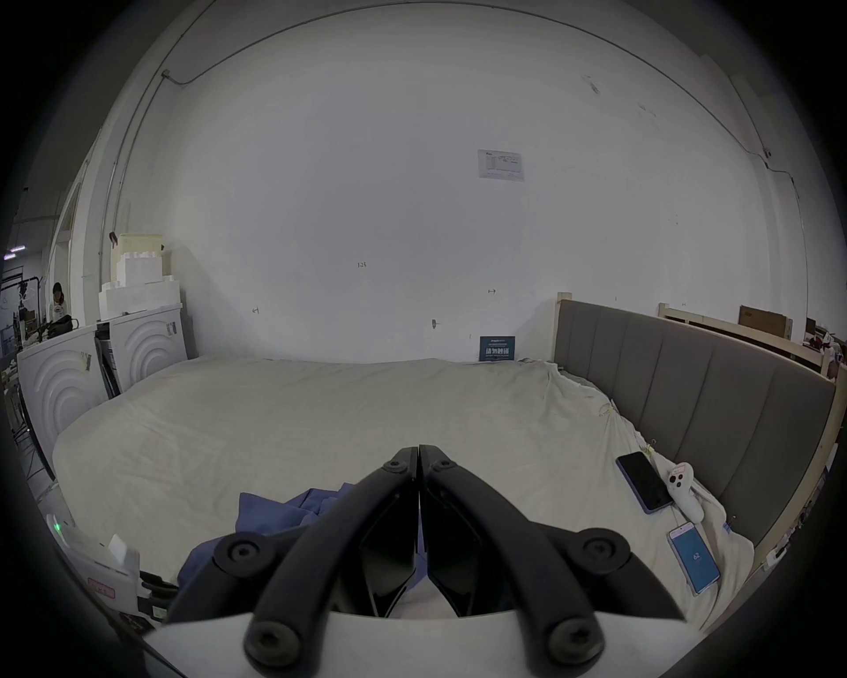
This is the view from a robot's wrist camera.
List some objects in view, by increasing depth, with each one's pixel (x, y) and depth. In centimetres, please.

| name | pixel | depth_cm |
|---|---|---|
| blue cloth | [256, 514] | 30.5 |
| white paper notice | [492, 164] | 99.5 |
| dark blue sign | [491, 348] | 119.6 |

